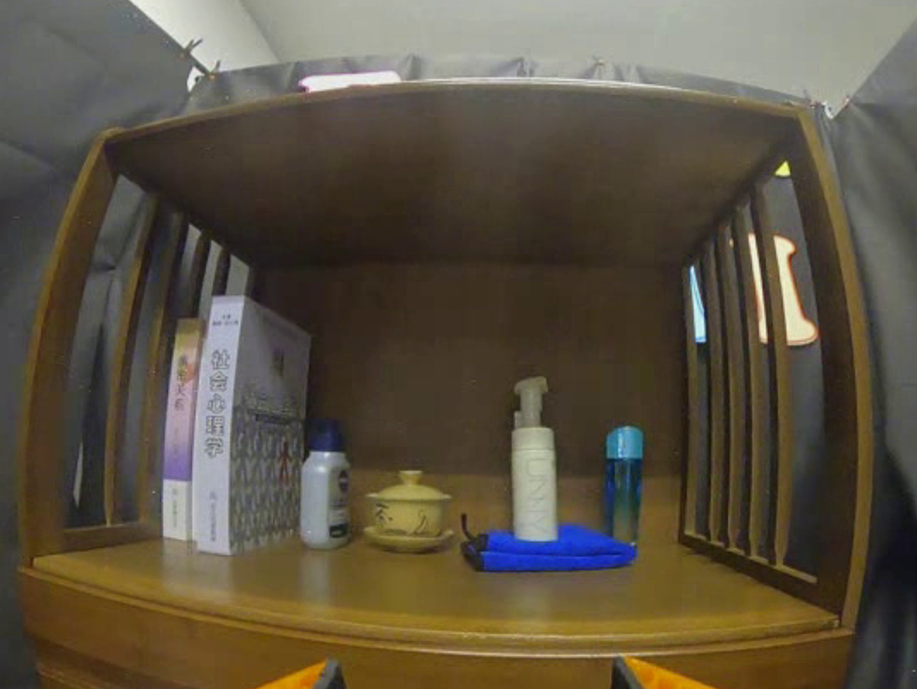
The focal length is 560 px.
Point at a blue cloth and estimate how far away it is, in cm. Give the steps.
Location: (579, 548)
Edge pixels: (466, 551), (634, 544)
Size in pixels = √((634 - 466)² + (551 - 544)²) = 168 px
Physical size ≈ 14.4 cm
Distance = focal length · physical size / size in pixels = 560 · 14.4 / 168 = 48.0 cm
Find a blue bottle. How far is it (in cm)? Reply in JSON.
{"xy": [625, 442], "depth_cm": 52.0}
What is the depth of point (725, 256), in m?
0.468
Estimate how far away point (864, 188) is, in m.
0.976
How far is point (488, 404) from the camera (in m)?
0.634
